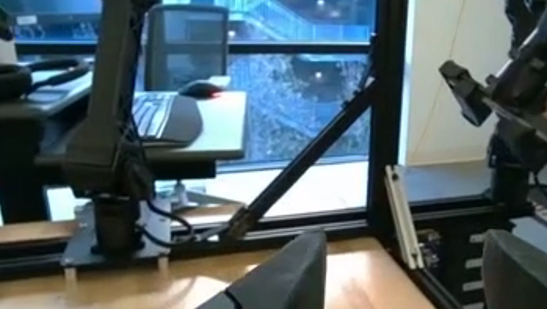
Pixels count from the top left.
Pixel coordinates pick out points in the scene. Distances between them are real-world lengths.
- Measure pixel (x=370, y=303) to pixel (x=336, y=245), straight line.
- Approximately 158 mm.
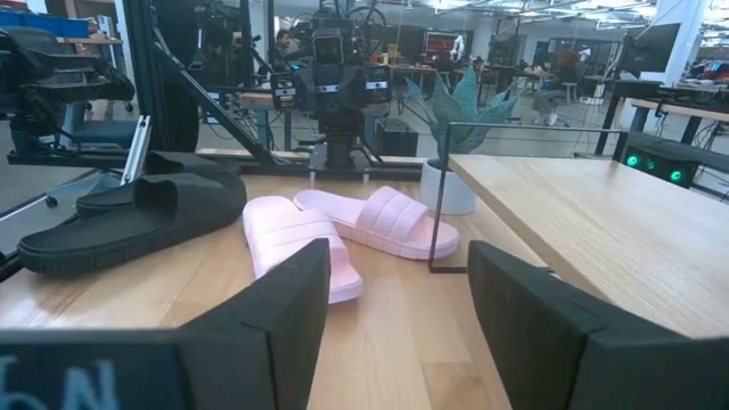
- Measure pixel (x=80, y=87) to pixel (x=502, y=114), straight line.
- Approximately 681 mm.
